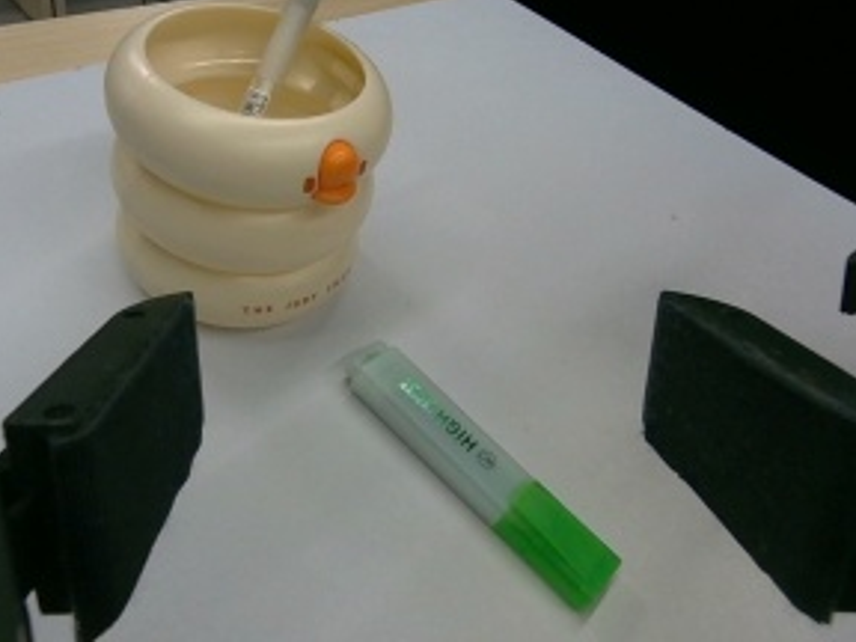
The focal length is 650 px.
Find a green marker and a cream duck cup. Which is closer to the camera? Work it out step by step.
Green marker: at (482, 474), depth ≈ 23.3 cm
Cream duck cup: at (245, 176), depth ≈ 20.4 cm
Comparison: 20.4 < 23.3
Answer: cream duck cup
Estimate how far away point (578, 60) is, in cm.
52.8
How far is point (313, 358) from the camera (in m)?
0.269
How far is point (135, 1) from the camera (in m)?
1.779
